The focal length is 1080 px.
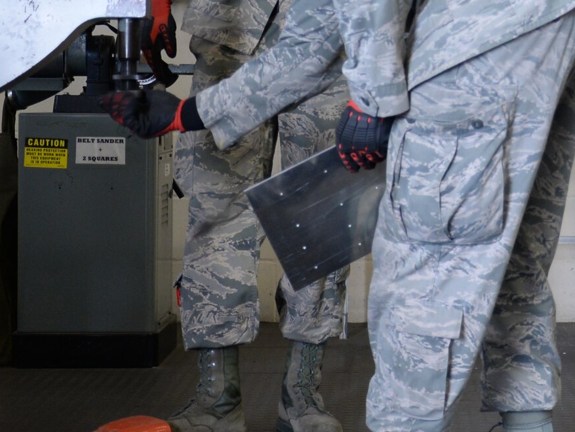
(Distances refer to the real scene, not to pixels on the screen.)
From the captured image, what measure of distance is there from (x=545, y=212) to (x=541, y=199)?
0.08 feet

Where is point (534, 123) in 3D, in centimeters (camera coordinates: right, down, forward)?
(36, -13, 153)

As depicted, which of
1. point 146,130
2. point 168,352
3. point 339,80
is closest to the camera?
point 146,130

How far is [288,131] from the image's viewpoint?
7.42 feet

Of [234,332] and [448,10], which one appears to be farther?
[234,332]

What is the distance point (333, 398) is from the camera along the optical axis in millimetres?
2745

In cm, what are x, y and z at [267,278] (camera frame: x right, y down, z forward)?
(-7, 21, 378)

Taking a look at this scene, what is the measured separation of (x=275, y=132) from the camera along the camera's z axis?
7.61 feet

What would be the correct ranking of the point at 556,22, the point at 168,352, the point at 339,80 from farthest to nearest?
the point at 168,352 → the point at 339,80 → the point at 556,22

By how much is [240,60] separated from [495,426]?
889 mm

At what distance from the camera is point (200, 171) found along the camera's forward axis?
2.23 metres

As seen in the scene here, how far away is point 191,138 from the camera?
222 cm

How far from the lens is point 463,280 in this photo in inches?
61.2

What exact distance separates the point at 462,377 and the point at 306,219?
13.7 inches

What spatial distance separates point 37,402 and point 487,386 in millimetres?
1321

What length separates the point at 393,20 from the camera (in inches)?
58.1

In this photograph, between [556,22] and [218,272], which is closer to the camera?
[556,22]

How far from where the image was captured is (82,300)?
10.2ft

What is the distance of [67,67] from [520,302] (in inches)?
66.7

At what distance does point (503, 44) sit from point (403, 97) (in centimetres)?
16

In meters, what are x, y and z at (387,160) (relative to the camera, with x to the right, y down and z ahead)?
(0.15, -0.08, 1.60)

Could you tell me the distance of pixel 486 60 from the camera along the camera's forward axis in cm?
150
